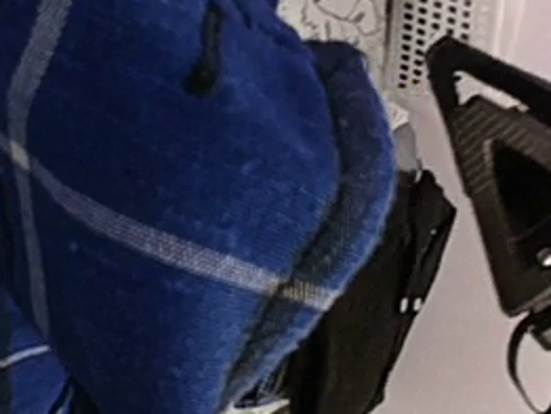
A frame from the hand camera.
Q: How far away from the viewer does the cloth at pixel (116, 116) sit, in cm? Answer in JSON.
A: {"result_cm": 8.0}
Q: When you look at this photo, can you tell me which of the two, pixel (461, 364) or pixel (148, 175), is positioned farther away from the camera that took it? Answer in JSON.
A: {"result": "pixel (461, 364)"}
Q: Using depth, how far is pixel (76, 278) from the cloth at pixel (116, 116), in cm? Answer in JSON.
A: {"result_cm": 2.1}
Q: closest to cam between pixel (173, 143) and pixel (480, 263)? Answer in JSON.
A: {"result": "pixel (173, 143)"}
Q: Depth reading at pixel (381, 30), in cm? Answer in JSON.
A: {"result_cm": 61.4}
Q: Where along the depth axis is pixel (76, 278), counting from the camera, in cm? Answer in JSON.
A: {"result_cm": 8.5}
